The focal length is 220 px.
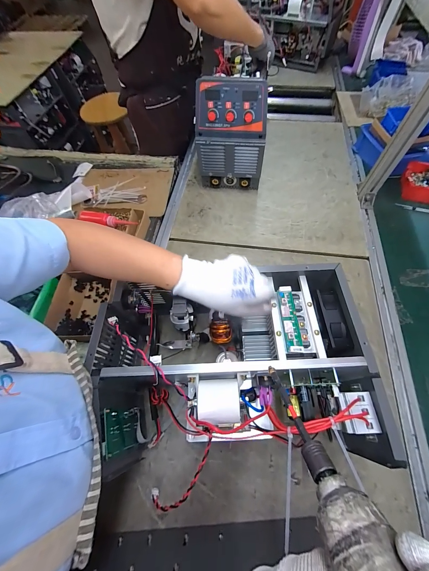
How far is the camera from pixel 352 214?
2.259 feet

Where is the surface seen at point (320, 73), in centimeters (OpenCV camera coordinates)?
(60.3, -120.9, 117.3)

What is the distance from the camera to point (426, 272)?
0.600 metres

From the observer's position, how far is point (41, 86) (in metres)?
1.438

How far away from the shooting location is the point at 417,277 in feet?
1.957

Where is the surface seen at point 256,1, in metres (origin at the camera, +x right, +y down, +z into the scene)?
(0.223, -1.489, 1.070)

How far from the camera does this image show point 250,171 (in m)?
0.685

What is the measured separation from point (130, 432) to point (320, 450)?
35.6 centimetres

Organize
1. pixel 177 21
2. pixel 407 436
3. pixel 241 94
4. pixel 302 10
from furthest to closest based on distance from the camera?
pixel 302 10 → pixel 177 21 → pixel 241 94 → pixel 407 436

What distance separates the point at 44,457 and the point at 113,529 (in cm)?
34.9

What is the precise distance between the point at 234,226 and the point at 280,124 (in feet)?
2.098

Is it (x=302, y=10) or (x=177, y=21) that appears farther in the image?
(x=302, y=10)

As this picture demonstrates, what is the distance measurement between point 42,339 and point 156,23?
84.1 cm

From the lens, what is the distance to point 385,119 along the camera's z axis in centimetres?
72.0

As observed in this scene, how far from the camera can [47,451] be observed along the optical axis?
0.225 meters

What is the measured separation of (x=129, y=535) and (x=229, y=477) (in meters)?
0.190

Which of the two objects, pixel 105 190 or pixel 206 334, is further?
pixel 105 190

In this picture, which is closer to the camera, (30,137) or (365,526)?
(365,526)

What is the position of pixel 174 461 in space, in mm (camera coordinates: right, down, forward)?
(-77, 347, 472)

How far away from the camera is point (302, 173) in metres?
0.806

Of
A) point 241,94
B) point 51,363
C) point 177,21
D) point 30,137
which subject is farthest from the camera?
point 30,137

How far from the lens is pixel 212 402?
1.156 ft

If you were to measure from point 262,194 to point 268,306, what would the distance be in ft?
1.828
